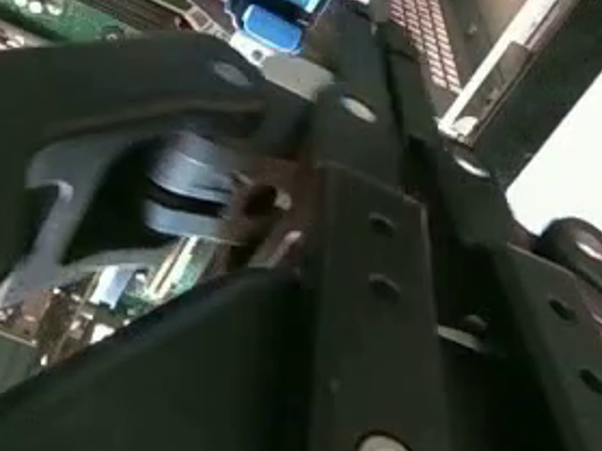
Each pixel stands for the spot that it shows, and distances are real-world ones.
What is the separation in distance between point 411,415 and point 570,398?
0.061ft

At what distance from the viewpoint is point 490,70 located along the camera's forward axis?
0.234 meters

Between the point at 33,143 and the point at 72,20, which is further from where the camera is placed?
the point at 72,20

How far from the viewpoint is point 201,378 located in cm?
7.6

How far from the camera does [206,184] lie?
0.367ft

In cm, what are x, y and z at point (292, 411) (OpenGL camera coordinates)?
(-0.1, -1.5, -7.4)

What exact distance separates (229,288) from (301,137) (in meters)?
0.035

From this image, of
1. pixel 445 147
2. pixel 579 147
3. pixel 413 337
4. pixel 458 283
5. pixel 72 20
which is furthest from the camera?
pixel 579 147

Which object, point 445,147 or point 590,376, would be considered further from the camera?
point 445,147

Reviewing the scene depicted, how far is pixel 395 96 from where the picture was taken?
0.137 m

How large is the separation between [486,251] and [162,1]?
275mm

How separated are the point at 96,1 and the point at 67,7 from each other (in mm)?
18

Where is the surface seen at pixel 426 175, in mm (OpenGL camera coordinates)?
(18, 7, -123)

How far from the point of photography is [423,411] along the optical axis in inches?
2.93

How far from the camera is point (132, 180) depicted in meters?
0.109

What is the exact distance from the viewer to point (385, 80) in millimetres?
139

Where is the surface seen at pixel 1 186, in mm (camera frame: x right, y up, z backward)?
(-28, 4, -79)

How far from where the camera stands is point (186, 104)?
10.3cm

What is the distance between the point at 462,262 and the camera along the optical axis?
4.26 inches

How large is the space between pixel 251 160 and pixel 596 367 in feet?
0.158

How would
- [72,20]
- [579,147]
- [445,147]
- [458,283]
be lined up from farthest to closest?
[579,147] → [72,20] → [445,147] → [458,283]
